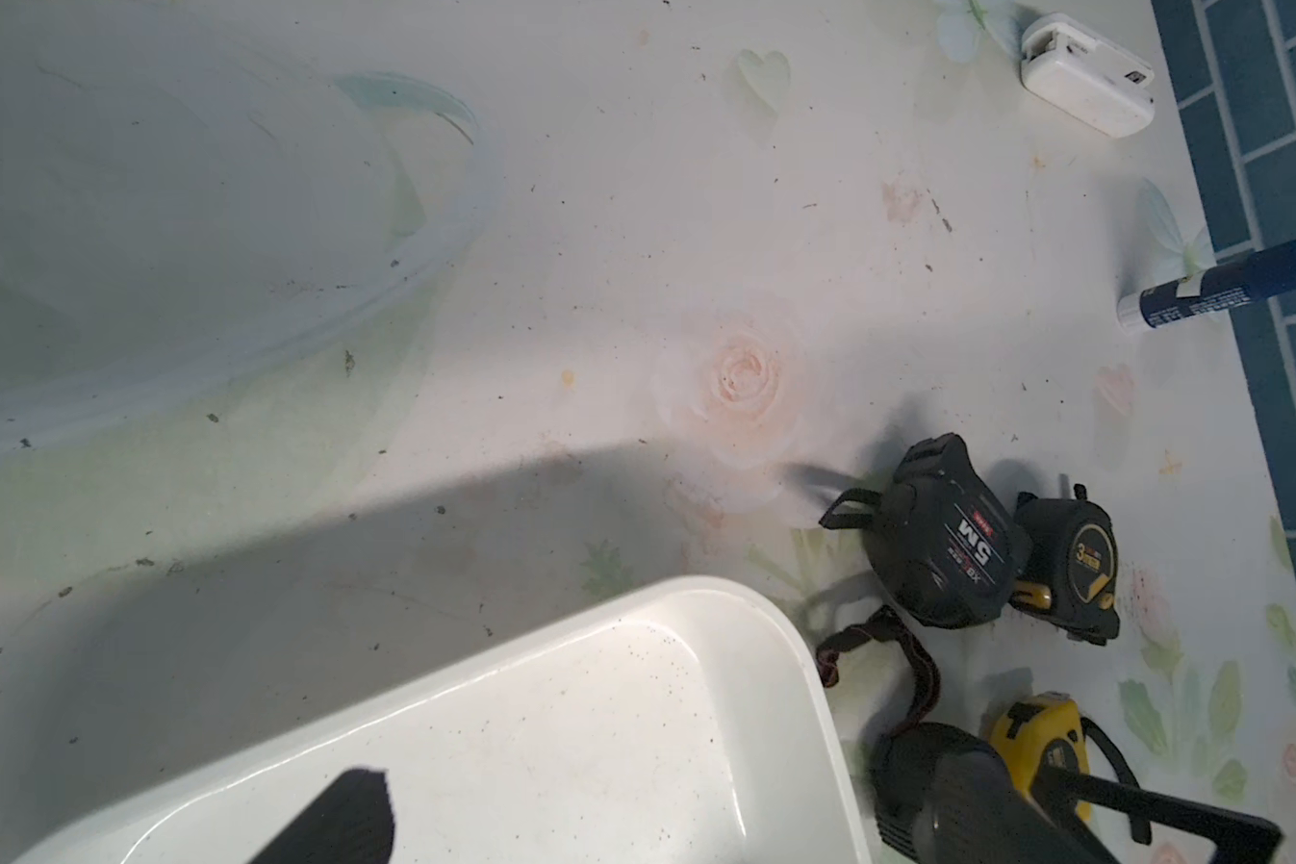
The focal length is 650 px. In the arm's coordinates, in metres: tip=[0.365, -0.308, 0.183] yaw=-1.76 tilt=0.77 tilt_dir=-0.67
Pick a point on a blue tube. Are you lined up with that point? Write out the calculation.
Blue tube: at (1255, 276)
Going straight down, the gripper lands at: (476, 637)
Gap right in the image ~ 0.406 m
Gap up in the image ~ 0.170 m
Image right, in the arm's axes = (cos(yaw), sin(yaw)) = (cos(-1.76), sin(-1.76)) = (-0.188, -0.982)
Image up, in the arm's axes = (-sin(yaw), cos(yaw)) = (0.982, -0.188)
Move = gap right * image right + gap up * image up = 0.406 * (-0.188, -0.982) + 0.170 * (0.982, -0.188) = (0.091, -0.431) m
Goal = tip + move = (0.365, -0.308) + (0.091, -0.431) = (0.456, -0.739) m
Distance to move = sqrt(0.091**2 + (-0.431)**2) = 0.441 m
Lined up (within 0.02 m)? 0.441 >= 0.02, so no
